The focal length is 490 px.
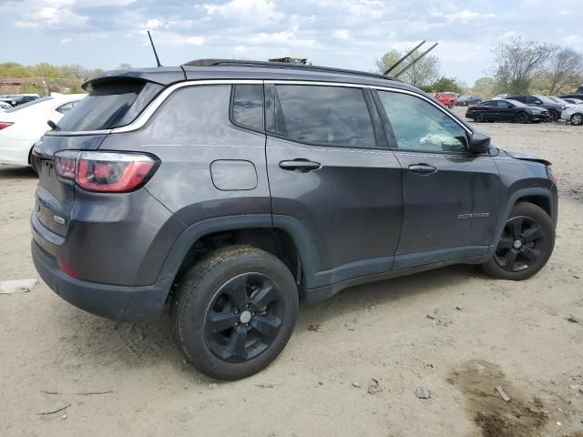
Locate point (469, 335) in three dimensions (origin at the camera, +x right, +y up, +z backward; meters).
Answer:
(1.28, -0.84, -3.52)

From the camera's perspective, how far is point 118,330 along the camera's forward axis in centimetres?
351

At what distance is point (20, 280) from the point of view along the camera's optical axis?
4383 millimetres

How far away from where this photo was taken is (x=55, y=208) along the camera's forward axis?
2.75 metres

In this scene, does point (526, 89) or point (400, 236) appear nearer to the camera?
point (400, 236)

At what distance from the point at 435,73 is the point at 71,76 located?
56641 millimetres

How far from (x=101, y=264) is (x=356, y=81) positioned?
2.09 m

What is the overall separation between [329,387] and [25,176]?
8879mm

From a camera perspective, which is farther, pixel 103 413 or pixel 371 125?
pixel 371 125

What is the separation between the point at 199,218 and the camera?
2.64 metres

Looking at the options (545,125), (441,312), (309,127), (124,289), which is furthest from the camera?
(545,125)

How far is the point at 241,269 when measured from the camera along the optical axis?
2809mm

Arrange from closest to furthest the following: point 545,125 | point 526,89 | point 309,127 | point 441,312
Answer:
point 309,127 < point 441,312 < point 545,125 < point 526,89

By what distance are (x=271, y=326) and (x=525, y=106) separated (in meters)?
28.6

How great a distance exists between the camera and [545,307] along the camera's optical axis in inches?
157

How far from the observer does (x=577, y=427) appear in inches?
102

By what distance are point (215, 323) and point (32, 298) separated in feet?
6.98

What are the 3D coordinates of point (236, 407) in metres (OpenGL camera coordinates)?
(-0.31, -1.05, -2.73)

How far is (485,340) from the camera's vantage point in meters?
3.44

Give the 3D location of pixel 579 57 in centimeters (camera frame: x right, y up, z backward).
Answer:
(3598, 2007, -6134)

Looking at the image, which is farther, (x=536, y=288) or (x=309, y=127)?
(x=536, y=288)

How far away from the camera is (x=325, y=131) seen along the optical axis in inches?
127

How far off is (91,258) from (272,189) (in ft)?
3.43
